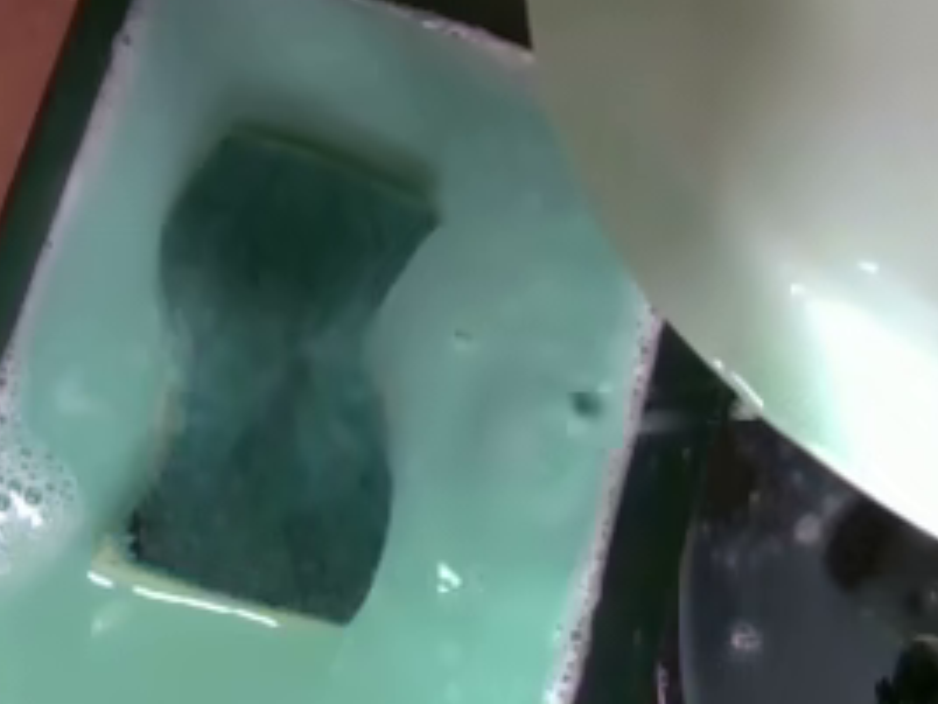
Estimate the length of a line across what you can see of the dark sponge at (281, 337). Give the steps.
Real size ≈ 12.3 cm
Edges: (239, 600), (313, 143)
Apparent size = √((313 - 239)² + (600 - 143)²) = 463 px
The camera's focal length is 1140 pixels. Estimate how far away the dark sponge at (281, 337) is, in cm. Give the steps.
Distance from the camera = focal length · real size / apparent size = 1140 · 12.3 / 463 = 30.3 cm
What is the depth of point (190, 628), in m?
0.292
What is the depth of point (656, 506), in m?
0.324
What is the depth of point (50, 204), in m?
0.298
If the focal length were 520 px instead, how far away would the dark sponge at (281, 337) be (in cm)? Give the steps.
Distance from the camera = focal length · real size / apparent size = 520 · 12.3 / 463 = 13.8 cm
